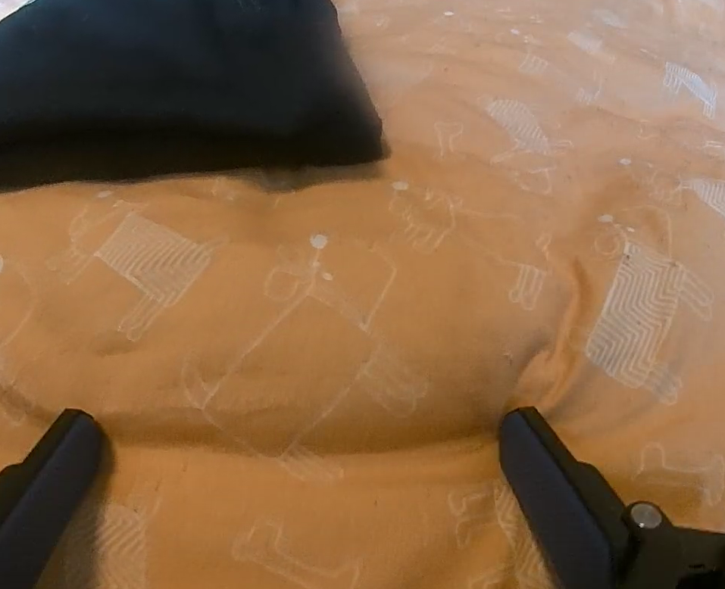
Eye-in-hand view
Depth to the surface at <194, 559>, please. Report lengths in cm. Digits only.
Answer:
9.6
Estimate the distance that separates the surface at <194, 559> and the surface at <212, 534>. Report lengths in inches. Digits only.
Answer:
0.3
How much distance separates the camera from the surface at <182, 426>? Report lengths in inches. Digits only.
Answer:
4.5
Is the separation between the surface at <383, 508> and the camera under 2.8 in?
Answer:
no
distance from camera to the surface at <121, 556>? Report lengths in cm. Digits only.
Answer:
9.3
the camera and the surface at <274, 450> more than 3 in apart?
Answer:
yes
